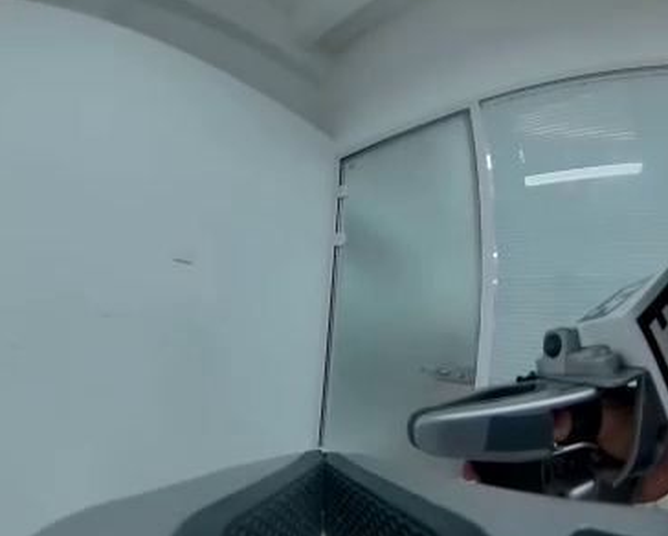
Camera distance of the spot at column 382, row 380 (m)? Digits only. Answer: 1.44
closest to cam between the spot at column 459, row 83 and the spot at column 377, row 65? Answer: spot at column 459, row 83
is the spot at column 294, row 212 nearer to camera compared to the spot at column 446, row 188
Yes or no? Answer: no
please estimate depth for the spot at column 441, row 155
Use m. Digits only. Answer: 1.51
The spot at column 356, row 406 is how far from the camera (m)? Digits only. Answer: 1.50
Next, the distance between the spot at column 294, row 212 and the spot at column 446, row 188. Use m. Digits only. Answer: 0.89
